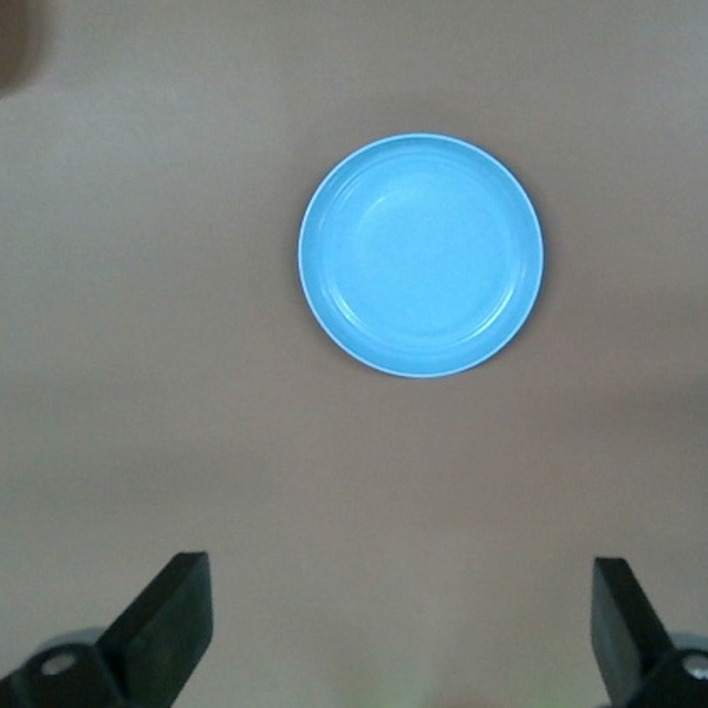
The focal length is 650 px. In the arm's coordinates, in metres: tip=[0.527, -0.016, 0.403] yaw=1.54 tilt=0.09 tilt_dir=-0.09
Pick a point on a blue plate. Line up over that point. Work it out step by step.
Blue plate: pixel (421, 242)
Going straight down, the gripper lands at: (435, 309)
Offset right in the image ~ -0.011 m
Offset up in the image ~ 0.057 m
Image right, in the arm's axes = (cos(yaw), sin(yaw)) = (cos(1.54), sin(1.54)) = (0.031, 1.000)
Image up, in the arm's axes = (-sin(yaw), cos(yaw)) = (-1.000, 0.031)
Move = offset right * image right + offset up * image up = -0.011 * (0.031, 1.000) + 0.057 * (-1.000, 0.031) = (-0.057, -0.009) m
Target = tip + move = (0.527, -0.016) + (-0.057, -0.009) = (0.470, -0.025) m
Distance to move = sqrt((-0.057)**2 + (-0.009)**2) = 0.058 m
Lined up before the move (within 0.02 m)? 0.058 >= 0.02, so no
